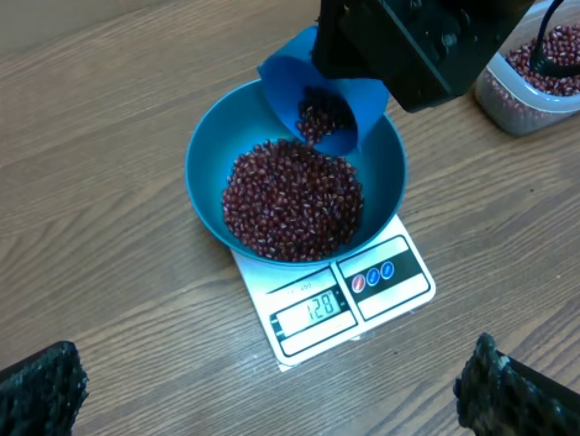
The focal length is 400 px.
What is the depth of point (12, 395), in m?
0.071
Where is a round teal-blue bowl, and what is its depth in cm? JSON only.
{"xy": [241, 122], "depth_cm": 35.4}
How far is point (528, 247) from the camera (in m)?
0.380
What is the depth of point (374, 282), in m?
0.350
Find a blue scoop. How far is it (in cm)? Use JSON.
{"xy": [290, 73], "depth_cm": 27.1}
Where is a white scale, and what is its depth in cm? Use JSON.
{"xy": [322, 303], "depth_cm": 34.4}
